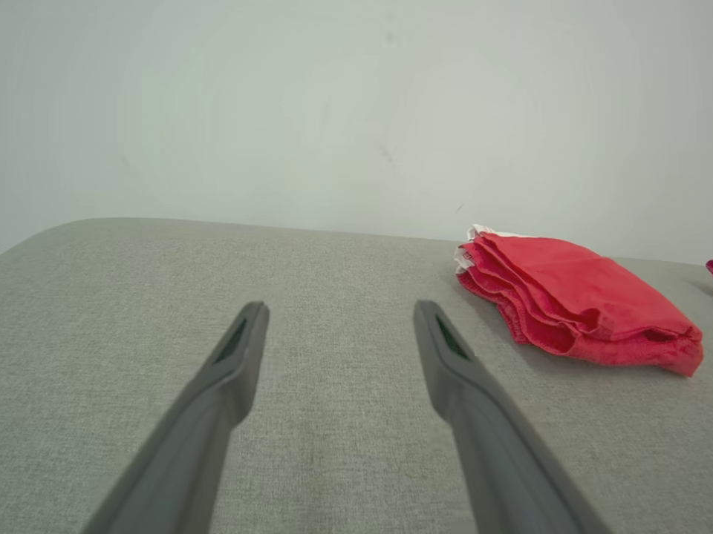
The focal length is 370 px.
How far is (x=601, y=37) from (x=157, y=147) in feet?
2.395

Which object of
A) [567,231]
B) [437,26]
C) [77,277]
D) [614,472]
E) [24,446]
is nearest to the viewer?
[24,446]

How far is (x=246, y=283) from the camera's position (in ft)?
1.062

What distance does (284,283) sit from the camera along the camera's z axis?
331 millimetres

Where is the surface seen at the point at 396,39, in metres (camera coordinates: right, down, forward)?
(0.059, -0.339, 0.538)

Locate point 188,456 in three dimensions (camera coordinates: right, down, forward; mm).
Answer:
(-29, 32, 60)

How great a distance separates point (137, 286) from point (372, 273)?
0.707ft

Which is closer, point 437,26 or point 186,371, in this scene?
point 186,371

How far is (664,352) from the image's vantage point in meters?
0.276

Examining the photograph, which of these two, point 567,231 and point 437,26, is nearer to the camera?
point 437,26

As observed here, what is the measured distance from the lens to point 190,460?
60 millimetres

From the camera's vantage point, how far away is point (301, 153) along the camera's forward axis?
23.62 inches

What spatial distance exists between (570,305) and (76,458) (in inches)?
12.67

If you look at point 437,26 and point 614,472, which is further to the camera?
point 437,26

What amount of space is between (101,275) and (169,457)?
32.4 cm

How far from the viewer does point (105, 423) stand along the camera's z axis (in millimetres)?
192

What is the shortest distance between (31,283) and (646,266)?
0.735 meters

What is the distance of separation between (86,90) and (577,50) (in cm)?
76.8

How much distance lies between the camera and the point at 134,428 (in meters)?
0.193

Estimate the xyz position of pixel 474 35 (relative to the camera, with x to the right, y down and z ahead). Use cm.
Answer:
(17.8, -35.0, 55.1)

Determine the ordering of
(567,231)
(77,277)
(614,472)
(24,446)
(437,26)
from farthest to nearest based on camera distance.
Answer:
(567,231) → (437,26) → (77,277) → (614,472) → (24,446)

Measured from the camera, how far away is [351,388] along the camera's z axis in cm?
23.7

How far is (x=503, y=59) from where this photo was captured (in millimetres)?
574
